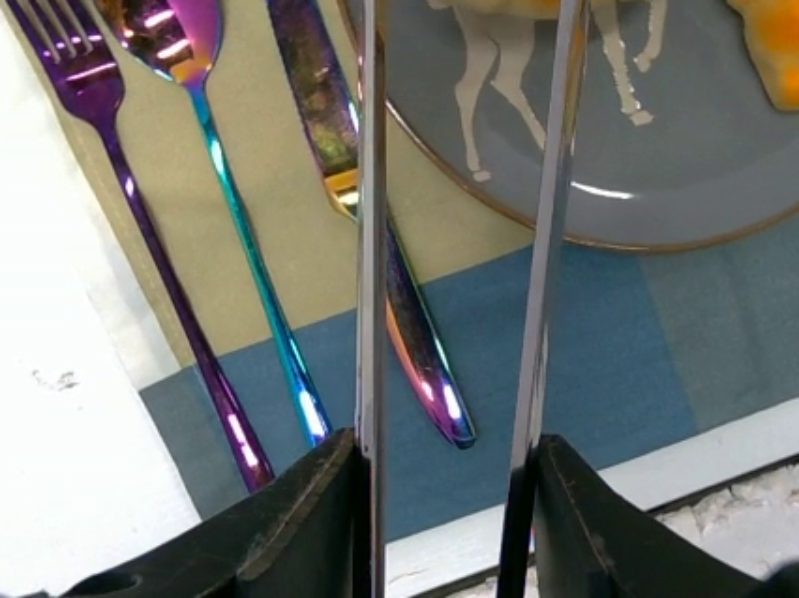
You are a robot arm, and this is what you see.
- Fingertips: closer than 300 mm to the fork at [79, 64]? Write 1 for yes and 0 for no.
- 1
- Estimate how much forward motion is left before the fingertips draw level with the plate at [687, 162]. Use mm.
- 138 mm
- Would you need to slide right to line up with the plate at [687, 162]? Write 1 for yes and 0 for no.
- 1
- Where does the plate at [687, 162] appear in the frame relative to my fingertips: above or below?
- above
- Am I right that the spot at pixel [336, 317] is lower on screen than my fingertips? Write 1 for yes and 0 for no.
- 0
